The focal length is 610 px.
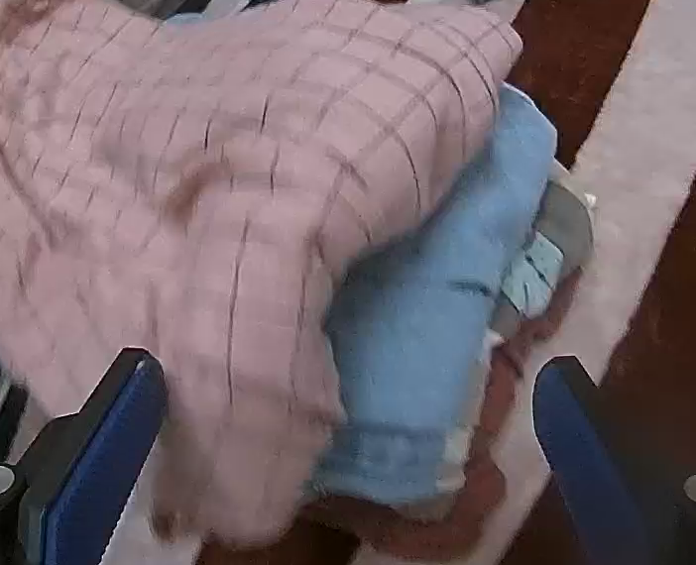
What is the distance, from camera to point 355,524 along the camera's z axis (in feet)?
0.833

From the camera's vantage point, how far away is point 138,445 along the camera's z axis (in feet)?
0.329

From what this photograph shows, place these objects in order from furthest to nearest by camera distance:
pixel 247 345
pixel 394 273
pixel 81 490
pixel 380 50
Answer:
1. pixel 394 273
2. pixel 380 50
3. pixel 247 345
4. pixel 81 490

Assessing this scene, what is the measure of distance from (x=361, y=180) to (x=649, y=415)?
0.178 metres

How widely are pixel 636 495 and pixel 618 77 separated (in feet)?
0.910

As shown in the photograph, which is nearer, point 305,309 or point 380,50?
point 305,309

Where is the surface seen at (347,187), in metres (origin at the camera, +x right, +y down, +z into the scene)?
(0.000, -0.022, 0.141)

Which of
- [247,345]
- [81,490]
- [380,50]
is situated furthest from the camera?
[380,50]

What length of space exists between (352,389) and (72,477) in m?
0.107

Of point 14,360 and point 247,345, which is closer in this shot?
point 247,345

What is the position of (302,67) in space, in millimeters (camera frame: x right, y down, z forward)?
(-12, -59, 160)

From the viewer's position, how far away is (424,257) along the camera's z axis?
18.9cm

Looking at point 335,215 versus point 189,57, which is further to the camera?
point 189,57

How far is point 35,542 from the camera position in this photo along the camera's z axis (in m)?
0.066

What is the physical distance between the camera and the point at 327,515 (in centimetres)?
25.8

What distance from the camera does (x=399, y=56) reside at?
6.47 inches

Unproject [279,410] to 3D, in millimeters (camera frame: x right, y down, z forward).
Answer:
(-16, 30, 137)

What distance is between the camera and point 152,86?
0.616 ft

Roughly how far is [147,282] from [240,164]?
41 millimetres

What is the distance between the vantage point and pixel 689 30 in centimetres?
28.1

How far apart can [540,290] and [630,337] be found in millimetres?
58

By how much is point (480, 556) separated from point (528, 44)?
273mm

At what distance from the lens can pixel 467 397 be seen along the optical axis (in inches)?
7.38
